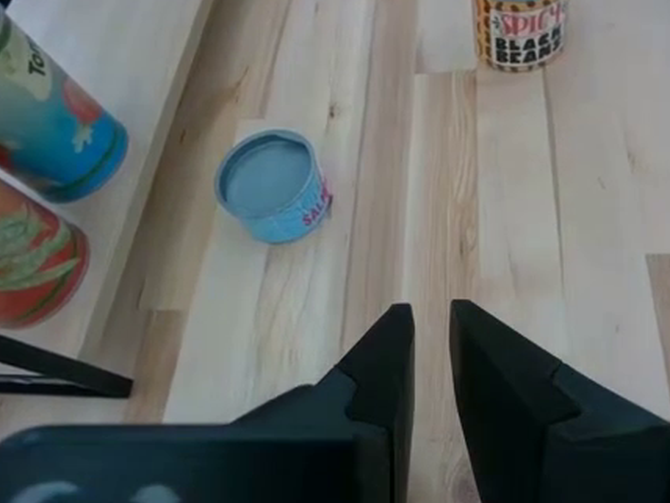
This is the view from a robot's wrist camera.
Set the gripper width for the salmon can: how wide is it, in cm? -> 6
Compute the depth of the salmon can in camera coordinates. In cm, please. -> 31
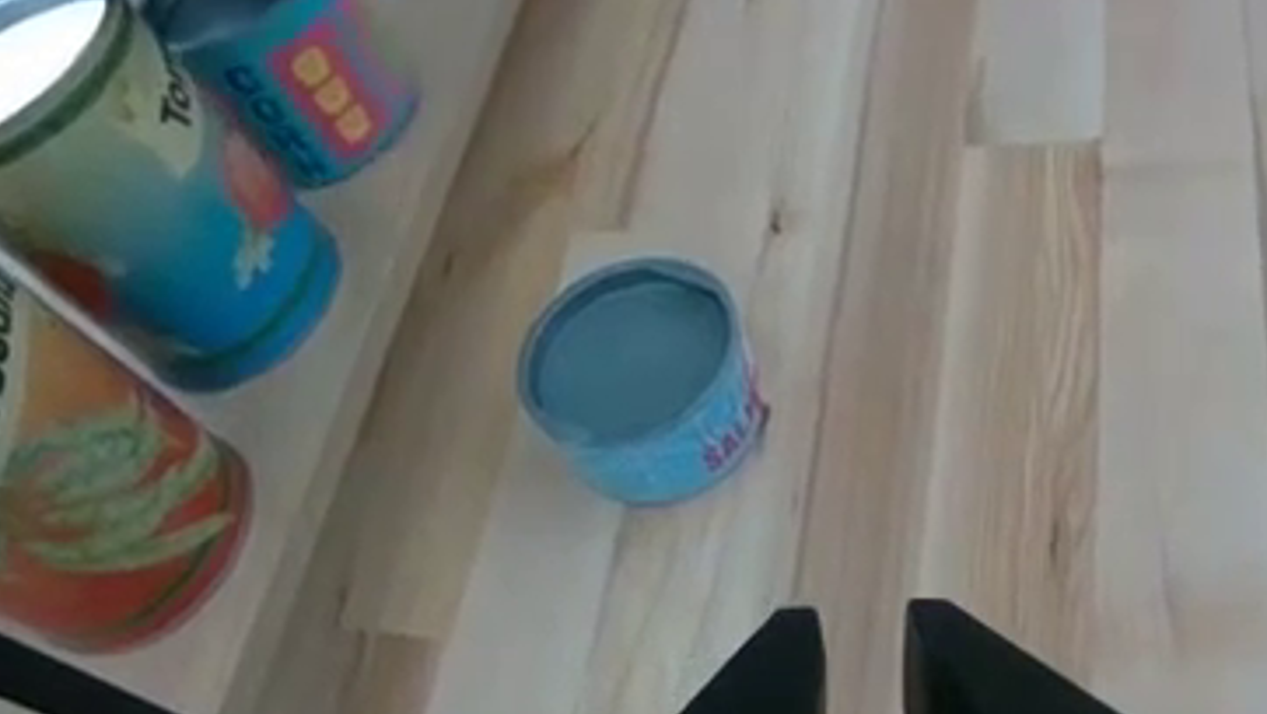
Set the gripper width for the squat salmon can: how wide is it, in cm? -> 6
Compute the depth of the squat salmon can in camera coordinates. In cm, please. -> 32
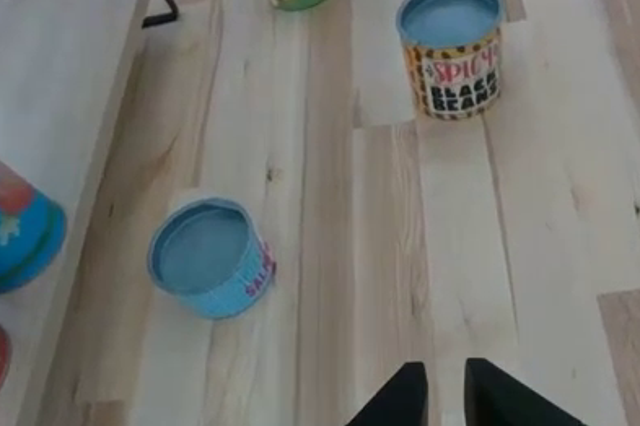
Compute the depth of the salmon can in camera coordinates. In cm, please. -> 31
